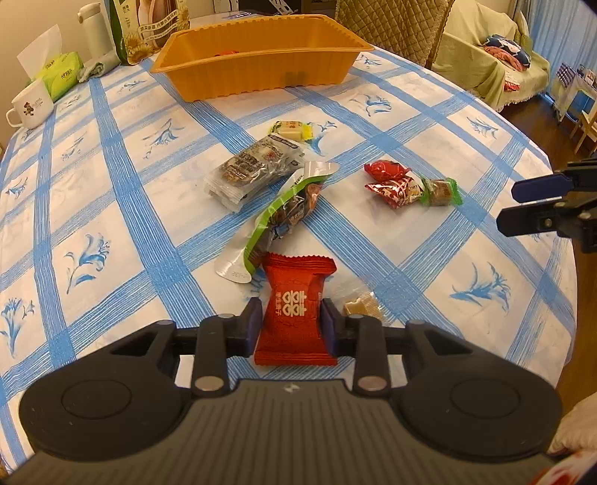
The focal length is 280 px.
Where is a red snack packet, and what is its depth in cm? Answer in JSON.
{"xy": [291, 339], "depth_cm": 13.4}
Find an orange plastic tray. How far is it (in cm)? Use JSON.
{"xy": [284, 51], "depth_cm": 26.0}
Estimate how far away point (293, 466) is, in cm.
3.7
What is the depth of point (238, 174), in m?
0.210
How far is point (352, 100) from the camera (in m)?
0.311
